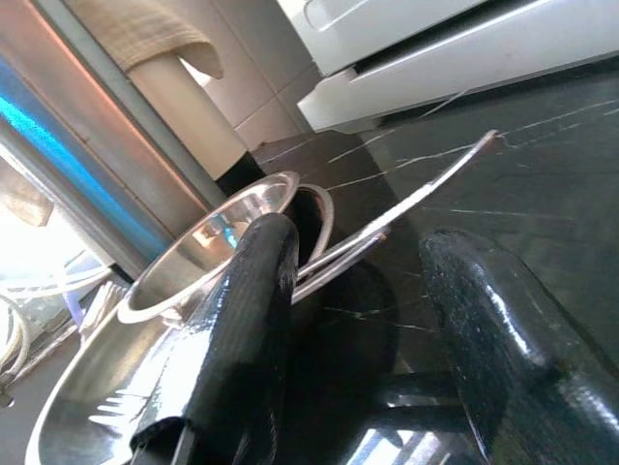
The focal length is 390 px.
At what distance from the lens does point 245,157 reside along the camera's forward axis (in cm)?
44.4

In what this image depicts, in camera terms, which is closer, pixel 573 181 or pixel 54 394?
pixel 573 181

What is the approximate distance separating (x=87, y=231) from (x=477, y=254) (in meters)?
0.311

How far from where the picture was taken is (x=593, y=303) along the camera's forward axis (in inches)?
4.18

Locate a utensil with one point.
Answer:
(405, 209)

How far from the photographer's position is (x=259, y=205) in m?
0.261

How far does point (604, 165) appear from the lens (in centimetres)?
14.8

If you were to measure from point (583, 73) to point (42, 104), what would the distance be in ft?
1.132

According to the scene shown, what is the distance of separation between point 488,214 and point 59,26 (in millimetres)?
299

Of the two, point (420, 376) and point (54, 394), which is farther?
point (54, 394)

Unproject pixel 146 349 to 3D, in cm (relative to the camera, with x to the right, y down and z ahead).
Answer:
(-10.2, 7.7, 23.5)

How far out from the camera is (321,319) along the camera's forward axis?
175 mm

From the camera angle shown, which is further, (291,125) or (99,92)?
(291,125)

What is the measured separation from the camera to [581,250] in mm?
123

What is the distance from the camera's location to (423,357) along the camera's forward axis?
0.426 ft

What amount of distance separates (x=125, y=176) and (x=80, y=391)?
0.494 ft

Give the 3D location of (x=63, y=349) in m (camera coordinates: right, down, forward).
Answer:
(-0.261, 0.131, 0.396)

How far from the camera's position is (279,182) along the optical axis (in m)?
0.234
